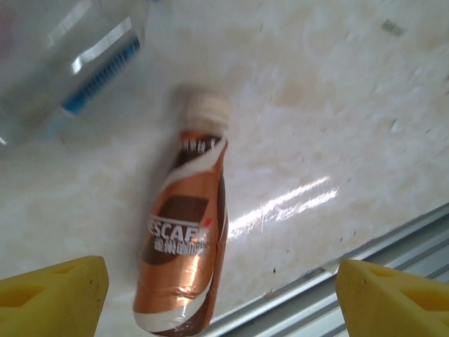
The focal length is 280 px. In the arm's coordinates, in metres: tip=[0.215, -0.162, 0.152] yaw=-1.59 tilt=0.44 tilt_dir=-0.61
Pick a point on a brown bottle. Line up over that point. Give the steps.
Brown bottle: at (186, 246)
Spot straight below the gripper: (187, 211)
Error right in the image ≈ -0.002 m
Error up in the image ≈ -0.021 m
Image right, in the arm's axes = (cos(yaw), sin(yaw)) = (cos(-1.59), sin(-1.59)) = (-0.019, -1.000)
Image up, in the arm's axes = (-sin(yaw), cos(yaw)) = (1.000, -0.019)
Move = error right × image right + error up × image up = -0.002 × (-0.019, -1.000) + (-0.021) × (1.000, -0.019) = (-0.021, 0.002) m
Goal = tip + move = (0.215, -0.162) + (-0.021, 0.002) = (0.194, -0.160) m
Length of the move = √((-0.021)² + 0.002²) = 0.021 m
Already lined up (within 0.02 m)? 0.021 ≥ 0.02, so no
